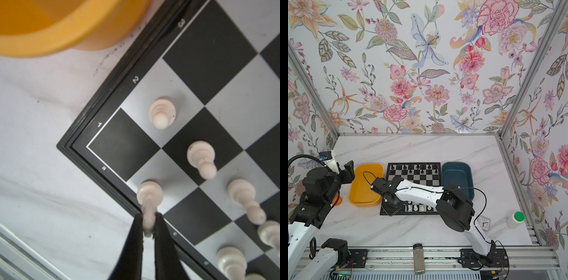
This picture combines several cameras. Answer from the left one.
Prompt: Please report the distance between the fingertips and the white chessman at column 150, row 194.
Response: 1.6 centimeters

